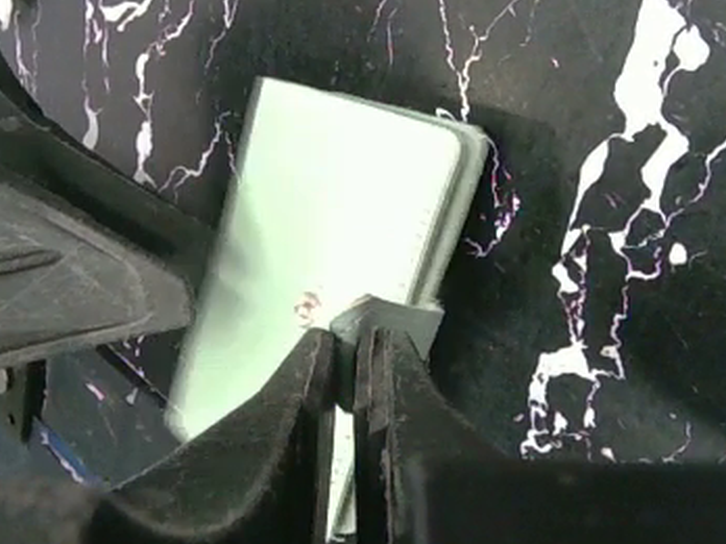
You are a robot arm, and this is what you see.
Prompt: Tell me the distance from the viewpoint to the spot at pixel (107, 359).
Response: Approximately 34.2 centimeters.

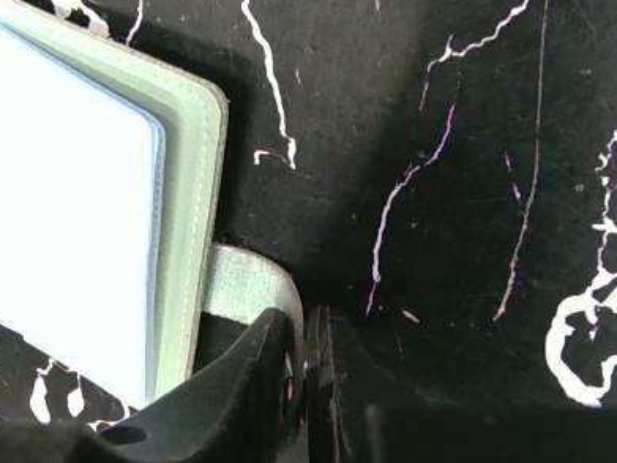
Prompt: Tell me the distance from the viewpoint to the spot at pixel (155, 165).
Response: Approximately 13.4 centimeters.

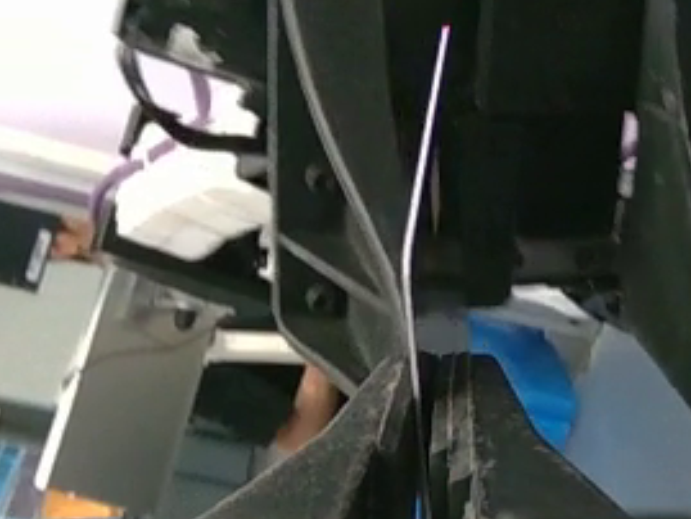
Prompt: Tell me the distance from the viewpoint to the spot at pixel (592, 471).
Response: Approximately 79.9 centimeters.

